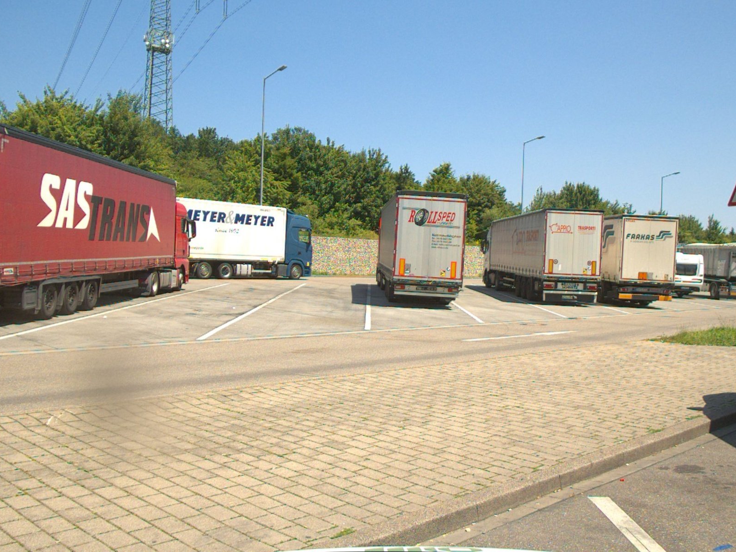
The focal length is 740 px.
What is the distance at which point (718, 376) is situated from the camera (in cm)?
1039

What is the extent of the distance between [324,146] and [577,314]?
117 ft

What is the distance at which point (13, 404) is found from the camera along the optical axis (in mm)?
7973

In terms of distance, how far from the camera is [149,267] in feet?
82.8

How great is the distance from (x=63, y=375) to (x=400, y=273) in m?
17.4

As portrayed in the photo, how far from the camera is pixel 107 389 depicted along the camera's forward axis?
28.7ft

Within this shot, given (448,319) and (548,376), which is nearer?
(548,376)

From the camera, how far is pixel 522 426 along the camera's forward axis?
6907mm

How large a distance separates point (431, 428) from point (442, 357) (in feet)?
20.1

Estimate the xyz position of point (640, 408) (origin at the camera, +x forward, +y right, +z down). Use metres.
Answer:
(7.84, 2.89, 1.34)

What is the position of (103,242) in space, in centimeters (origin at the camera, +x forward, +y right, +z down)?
(2075, -734, -90)

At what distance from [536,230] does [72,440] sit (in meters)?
29.6

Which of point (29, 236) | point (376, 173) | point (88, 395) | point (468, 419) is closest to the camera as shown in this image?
point (468, 419)

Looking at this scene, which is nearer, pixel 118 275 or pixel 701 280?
pixel 118 275

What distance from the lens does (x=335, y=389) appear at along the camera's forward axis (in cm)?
854

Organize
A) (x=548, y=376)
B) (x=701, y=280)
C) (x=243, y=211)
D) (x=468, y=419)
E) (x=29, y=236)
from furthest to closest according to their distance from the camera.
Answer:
(x=701, y=280) > (x=243, y=211) > (x=29, y=236) > (x=548, y=376) > (x=468, y=419)

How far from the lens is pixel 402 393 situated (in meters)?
8.32

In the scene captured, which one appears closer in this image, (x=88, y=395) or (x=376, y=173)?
(x=88, y=395)

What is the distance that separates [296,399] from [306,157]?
50.0 metres

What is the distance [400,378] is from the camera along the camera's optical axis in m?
9.36

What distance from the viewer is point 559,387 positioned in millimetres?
9044

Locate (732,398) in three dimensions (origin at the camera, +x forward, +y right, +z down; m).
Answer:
(8.67, 4.30, 1.37)

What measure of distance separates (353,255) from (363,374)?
1793 inches
